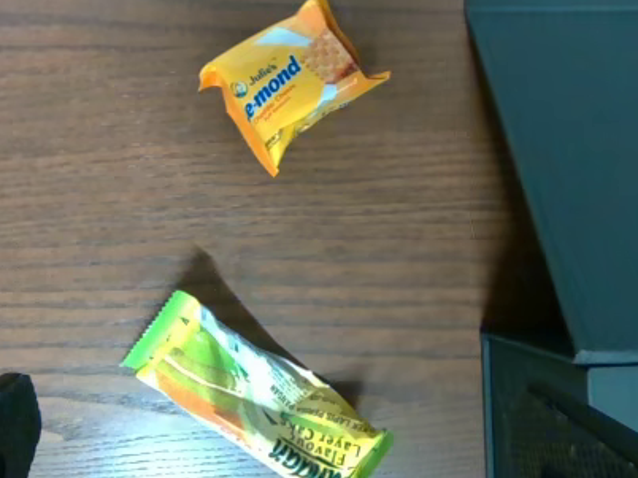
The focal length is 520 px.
Question: How far above or below the gripper's pointing line is the yellow packet at column 289, row 77 in the wrist camera image, in centimeters? Format: JSON Use signs: + is down.
Answer: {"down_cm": -2.8}

Question: How far left or right should I steer the arm to line up with the yellow packet at column 289, row 77, in centimeters? Format: JSON Use signs: + is right.
Answer: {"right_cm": 0.9}

Question: How far is the green packet at column 261, row 400 from the end of the gripper fingers, in centimeters? Format: JSON
Answer: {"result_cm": 14.8}

